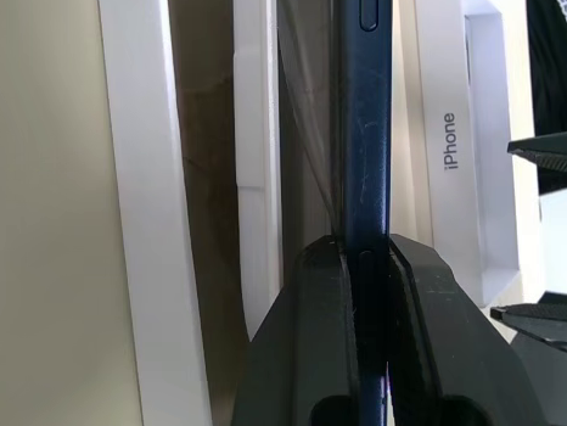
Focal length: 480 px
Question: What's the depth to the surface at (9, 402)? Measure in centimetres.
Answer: 8.8 centimetres.

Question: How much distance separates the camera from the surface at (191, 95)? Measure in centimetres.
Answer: 12.1 centimetres.

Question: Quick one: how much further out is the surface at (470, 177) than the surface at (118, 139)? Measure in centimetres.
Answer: 14.9 centimetres.

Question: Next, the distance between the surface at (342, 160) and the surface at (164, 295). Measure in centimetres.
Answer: 4.9 centimetres.

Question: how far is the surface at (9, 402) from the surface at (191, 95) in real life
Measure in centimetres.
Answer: 7.5 centimetres.

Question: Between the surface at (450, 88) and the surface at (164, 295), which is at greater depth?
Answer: The surface at (450, 88).

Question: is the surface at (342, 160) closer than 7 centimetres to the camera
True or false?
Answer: False.

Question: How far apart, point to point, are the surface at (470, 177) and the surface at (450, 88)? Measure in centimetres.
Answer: 5.0 centimetres.

